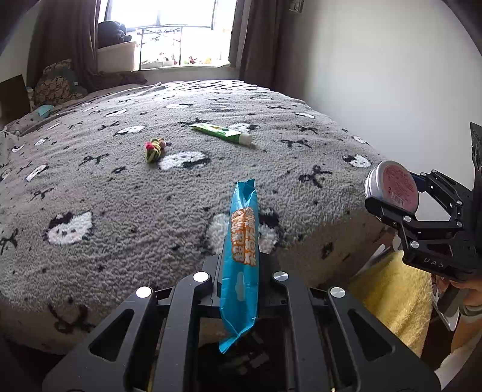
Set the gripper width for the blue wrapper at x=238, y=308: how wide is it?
14 mm.

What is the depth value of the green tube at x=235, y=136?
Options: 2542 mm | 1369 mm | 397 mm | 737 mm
397 mm

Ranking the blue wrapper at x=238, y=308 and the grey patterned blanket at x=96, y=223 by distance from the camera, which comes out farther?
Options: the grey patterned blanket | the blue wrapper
the grey patterned blanket

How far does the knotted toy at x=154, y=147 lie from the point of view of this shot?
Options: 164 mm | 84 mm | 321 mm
321 mm

